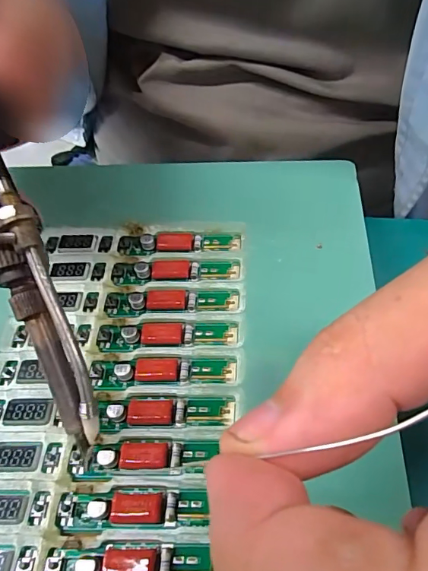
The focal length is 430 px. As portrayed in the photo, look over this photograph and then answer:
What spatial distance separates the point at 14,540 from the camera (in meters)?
0.14

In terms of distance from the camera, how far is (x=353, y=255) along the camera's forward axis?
19.1 cm

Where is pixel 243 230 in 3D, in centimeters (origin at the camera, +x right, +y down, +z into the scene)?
(1.5, -2.5, 20.8)

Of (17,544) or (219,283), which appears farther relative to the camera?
(219,283)

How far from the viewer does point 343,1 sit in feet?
0.68

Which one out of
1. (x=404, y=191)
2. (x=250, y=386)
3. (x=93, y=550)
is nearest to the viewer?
(x=93, y=550)

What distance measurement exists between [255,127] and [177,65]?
0.05 metres

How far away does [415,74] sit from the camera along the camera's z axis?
0.630 feet

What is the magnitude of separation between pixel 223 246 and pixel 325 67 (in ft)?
0.38

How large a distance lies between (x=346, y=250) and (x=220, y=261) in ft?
0.19

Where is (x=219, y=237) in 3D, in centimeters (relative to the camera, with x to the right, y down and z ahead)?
(0.3, -2.2, 21.0)

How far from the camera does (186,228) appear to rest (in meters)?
0.21

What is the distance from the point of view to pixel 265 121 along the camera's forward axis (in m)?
0.26

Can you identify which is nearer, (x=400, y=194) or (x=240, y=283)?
(x=240, y=283)

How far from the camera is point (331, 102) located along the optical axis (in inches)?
9.71

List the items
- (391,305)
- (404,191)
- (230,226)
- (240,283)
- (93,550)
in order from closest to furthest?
(391,305)
(93,550)
(240,283)
(230,226)
(404,191)

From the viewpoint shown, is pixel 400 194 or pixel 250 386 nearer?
pixel 250 386

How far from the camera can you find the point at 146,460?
0.14 m

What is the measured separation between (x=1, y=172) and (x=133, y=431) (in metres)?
0.09

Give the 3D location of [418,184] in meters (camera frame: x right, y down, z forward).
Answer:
(0.106, -0.051, 0.220)

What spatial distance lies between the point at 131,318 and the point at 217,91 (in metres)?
0.15

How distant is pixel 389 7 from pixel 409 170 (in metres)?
0.07

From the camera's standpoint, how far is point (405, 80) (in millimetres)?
198
